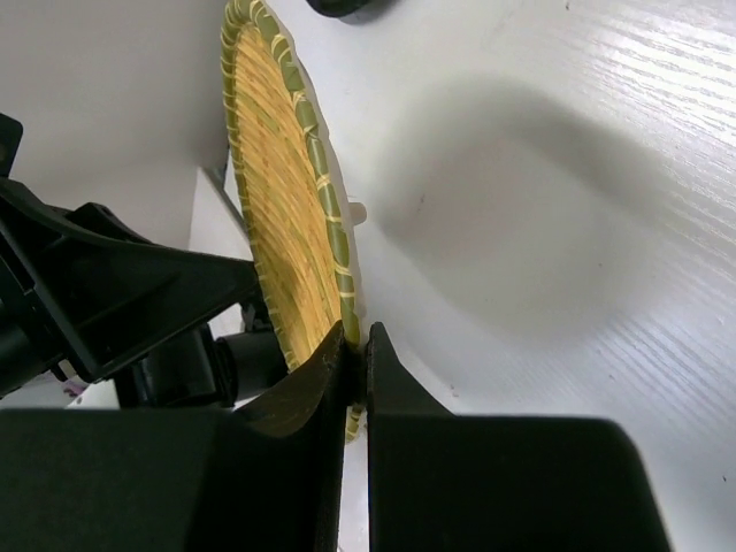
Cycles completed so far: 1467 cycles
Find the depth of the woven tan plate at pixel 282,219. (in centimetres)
21.4 cm

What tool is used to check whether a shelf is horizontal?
A spirit level

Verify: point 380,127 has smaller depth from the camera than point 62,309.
no

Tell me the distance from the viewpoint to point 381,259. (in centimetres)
32.7 cm

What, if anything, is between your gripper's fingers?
The rim of a woven, straw-coloured item with a green edge is between them.

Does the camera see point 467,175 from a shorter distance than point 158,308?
no

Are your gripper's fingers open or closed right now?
They are nearly closed, with only a thin gap between them.

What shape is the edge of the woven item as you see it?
Its edge is curved, like part of a circle or oval.

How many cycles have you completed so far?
1467 cycles

